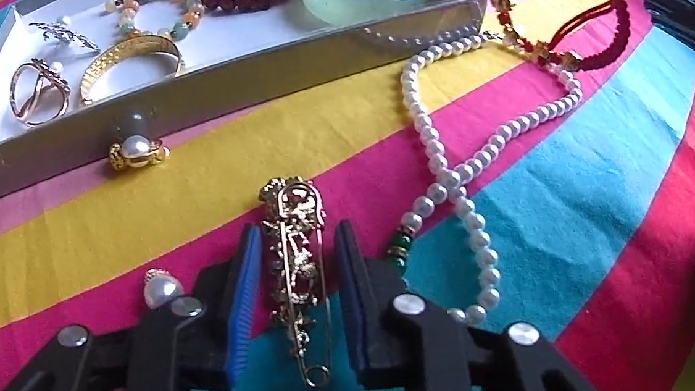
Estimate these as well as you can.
How wide does the gold brooch near (296,266) measure? (Unit: centimeters) Digits only.
Answer:
1.7
camera to the silver brooch near (65,34) distance pls
(Unit: centimeters) Digits only.
Answer:
20.0
Camera-to-striped bedspread near (52,248) range? (Unit: centimeters) Digits only.
Answer:
13.2
